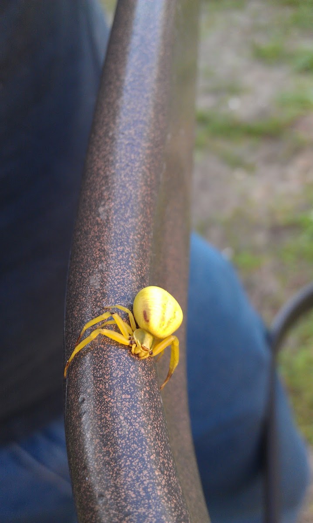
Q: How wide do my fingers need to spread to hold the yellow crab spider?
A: Approximately 0.018 metres.
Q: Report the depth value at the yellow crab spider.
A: I'd estimate 0.131 metres.
